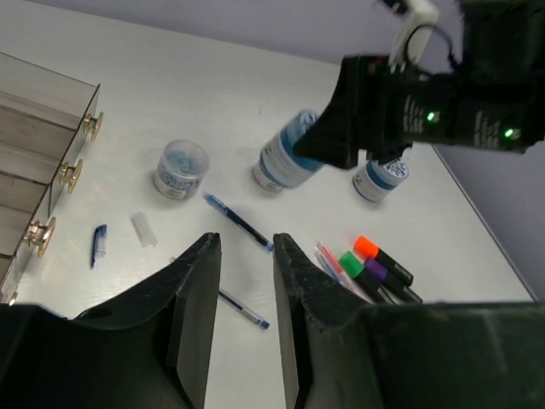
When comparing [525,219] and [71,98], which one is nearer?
[71,98]

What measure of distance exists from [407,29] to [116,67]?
1.427ft

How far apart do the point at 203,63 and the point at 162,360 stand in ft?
2.235

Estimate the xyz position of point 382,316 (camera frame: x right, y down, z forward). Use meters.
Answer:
(0.010, 0.010, 0.034)

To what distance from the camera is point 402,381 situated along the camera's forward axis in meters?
0.031

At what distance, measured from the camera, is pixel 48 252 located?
0.386 meters

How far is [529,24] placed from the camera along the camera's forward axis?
0.808ft

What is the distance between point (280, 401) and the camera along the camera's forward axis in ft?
1.363

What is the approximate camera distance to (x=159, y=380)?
0.062 metres

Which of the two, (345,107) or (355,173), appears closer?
(345,107)

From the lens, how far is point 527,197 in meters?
0.795

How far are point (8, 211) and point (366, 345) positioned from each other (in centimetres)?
45.1

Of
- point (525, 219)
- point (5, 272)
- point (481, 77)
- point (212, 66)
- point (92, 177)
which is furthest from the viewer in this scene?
point (525, 219)

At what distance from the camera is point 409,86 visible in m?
0.329

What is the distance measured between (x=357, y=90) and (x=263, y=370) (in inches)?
12.07

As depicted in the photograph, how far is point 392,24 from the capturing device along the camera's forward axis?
2.887 ft

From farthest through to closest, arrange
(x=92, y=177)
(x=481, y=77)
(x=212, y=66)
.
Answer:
(x=212, y=66) > (x=92, y=177) > (x=481, y=77)

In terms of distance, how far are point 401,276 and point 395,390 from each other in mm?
596

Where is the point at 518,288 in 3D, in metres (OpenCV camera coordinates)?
(0.468, 0.160, 0.745)

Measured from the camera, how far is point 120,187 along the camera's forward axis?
18.33 inches

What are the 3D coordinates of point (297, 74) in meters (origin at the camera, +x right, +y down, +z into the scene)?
(0.052, -0.272, 0.804)

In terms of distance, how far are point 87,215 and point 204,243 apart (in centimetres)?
35.2

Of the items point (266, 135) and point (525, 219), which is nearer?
point (266, 135)
